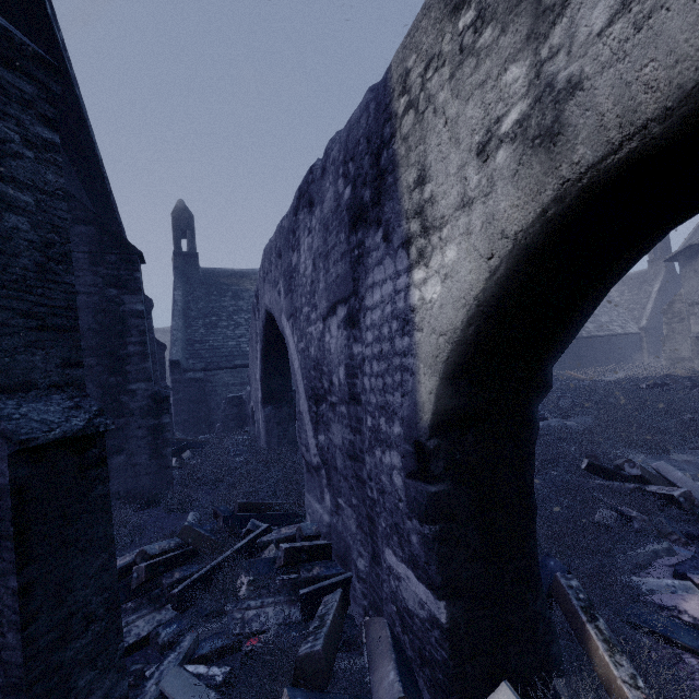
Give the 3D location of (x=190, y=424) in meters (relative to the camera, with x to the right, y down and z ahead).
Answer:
(-6.52, 3.07, 14.34)

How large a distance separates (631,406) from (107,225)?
13912mm

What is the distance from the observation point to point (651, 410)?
9906 mm

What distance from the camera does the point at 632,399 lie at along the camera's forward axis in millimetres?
11750

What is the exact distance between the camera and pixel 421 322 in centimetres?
191

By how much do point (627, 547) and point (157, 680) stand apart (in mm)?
4349

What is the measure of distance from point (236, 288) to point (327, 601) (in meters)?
19.3

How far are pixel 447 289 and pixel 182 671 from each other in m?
3.43

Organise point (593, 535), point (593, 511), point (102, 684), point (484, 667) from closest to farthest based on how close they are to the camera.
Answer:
point (484, 667), point (102, 684), point (593, 535), point (593, 511)

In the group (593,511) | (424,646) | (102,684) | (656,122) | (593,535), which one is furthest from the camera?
(593,511)

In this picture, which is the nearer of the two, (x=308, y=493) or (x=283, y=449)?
(x=308, y=493)

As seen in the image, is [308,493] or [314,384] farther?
[308,493]

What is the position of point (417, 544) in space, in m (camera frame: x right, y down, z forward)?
(0.41, 1.17, 2.10)

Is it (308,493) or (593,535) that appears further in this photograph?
(308,493)

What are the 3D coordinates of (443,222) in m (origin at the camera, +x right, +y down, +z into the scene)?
(0.46, -0.61, 1.69)

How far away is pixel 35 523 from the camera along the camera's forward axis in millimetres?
2119

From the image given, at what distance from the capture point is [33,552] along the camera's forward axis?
2088 millimetres

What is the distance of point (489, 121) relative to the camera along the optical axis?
1.37 meters

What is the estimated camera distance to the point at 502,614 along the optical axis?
204cm

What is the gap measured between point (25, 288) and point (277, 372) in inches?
270

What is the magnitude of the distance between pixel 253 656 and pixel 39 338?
282cm

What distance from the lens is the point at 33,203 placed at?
2.51m

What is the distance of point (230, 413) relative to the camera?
13070mm
